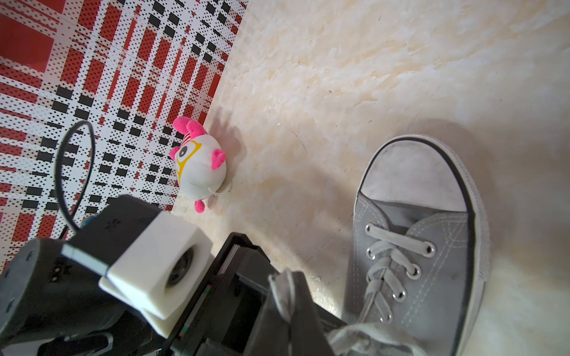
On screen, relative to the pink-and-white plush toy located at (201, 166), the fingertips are lower.
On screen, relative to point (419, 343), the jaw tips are higher.
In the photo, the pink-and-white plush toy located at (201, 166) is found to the left of the gripper.
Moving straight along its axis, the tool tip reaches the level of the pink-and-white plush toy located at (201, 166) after 0.265 metres.
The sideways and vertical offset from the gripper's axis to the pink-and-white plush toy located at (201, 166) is 0.157 metres left and 0.061 metres down.
